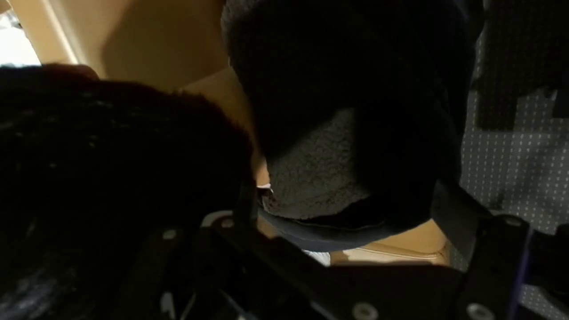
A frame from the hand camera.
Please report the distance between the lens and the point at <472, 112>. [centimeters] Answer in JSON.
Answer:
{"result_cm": 118.1}
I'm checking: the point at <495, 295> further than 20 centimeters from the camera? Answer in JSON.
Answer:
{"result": false}
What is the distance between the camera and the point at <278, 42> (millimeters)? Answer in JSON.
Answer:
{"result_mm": 260}
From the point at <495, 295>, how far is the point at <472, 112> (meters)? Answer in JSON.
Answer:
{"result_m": 1.289}
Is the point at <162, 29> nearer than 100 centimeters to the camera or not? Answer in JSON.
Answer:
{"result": true}
